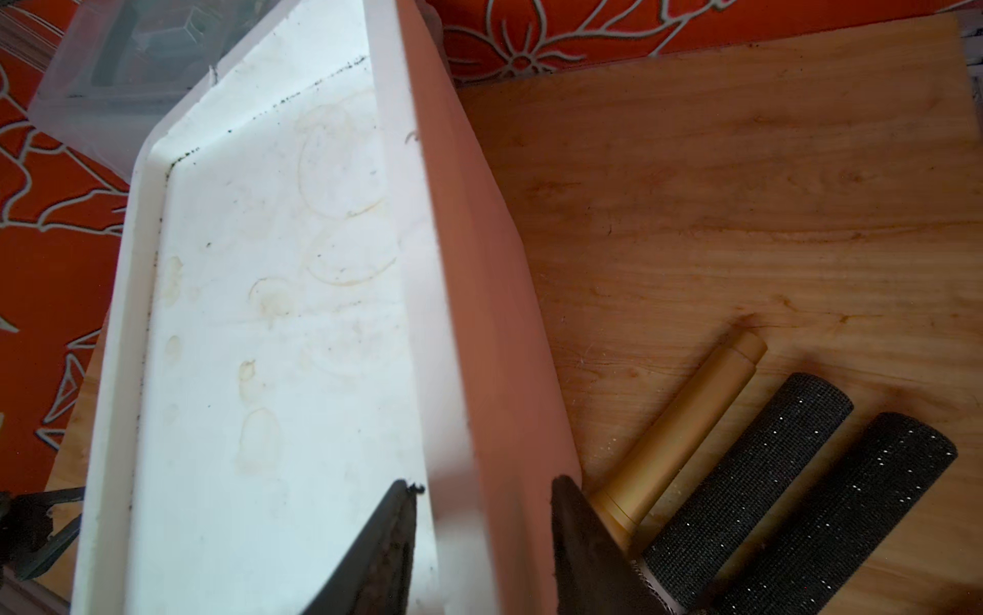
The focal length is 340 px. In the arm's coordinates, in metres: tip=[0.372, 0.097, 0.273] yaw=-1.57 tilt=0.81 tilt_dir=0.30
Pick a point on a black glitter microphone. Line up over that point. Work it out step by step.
Black glitter microphone: pixel (875, 483)
Going straight down, the gripper lands at: (485, 499)
Offset right in the image ≈ 0.216 m
Offset up in the image ≈ -0.017 m, ignoring height (the point only appears above the landing spot because of the viewpoint)
Image right, in the arm's axes = (cos(yaw), sin(yaw)) = (cos(-1.57), sin(-1.57)) = (0.001, -1.000)
Image up, in the arm's axes = (-sin(yaw), cos(yaw)) = (1.000, 0.001)
Move = offset right × image right + offset up × image up = 0.216 × (0.001, -1.000) + (-0.017) × (1.000, 0.001) = (-0.017, -0.216) m
New position = tip + move = (0.372, 0.097) + (-0.017, -0.216) = (0.355, -0.119) m
Distance to move = √((-0.017)² + (-0.216)²) = 0.217 m
Lined up before moving (within 0.02 m)? 0.217 ≥ 0.02, so no
